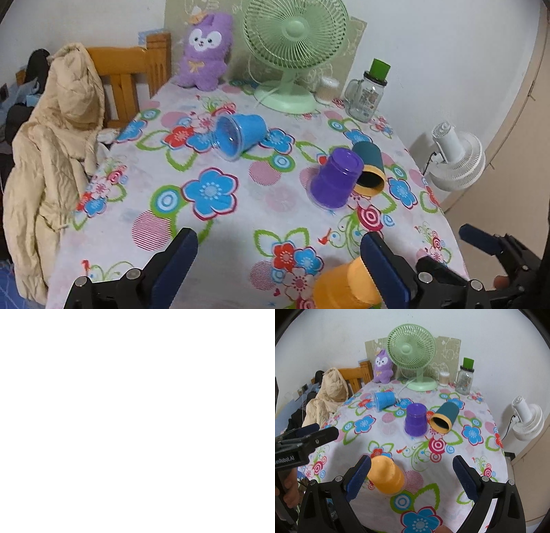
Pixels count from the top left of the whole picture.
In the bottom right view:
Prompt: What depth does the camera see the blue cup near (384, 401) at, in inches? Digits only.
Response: 14.6

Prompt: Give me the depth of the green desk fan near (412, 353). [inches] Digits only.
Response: 13.5

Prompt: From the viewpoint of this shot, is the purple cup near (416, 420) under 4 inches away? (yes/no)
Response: no

